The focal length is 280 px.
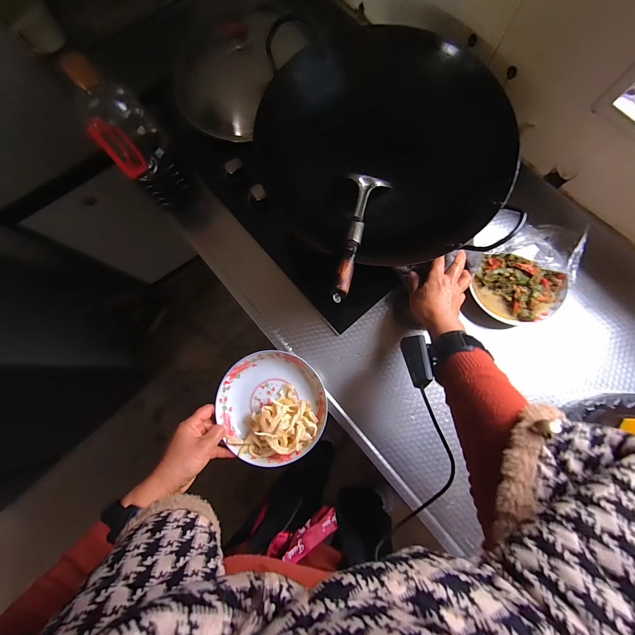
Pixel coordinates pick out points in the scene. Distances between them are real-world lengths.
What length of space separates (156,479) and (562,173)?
30.96 inches

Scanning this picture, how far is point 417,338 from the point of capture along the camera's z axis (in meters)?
0.40

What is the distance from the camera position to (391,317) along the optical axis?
538 millimetres

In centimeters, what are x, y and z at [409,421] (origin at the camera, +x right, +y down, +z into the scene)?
(16.4, 18.6, 50.4)

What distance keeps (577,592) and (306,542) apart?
0.976 feet

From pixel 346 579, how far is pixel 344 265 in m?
0.30

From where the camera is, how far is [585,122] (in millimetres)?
425

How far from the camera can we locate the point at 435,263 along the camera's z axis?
1.567 feet

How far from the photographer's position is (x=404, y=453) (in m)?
0.50

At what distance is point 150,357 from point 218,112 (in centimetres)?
102.2

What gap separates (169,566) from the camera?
0.600 feet

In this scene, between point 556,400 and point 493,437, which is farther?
point 556,400

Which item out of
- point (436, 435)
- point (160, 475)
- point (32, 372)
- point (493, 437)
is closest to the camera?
point (493, 437)

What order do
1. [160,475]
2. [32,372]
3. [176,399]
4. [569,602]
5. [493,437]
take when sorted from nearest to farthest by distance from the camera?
[569,602] < [493,437] < [160,475] < [32,372] < [176,399]

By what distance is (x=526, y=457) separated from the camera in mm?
236

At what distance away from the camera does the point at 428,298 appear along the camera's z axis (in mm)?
439

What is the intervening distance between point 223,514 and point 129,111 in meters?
1.33

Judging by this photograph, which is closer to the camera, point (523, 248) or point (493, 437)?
point (493, 437)

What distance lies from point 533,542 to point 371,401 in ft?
1.15

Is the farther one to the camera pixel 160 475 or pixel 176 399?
pixel 176 399

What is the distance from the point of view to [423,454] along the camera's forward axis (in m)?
0.50

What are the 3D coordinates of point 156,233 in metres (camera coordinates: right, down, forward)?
(-0.614, -0.320, 1.074)

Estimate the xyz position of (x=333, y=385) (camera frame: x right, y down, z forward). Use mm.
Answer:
(30, 125, 522)
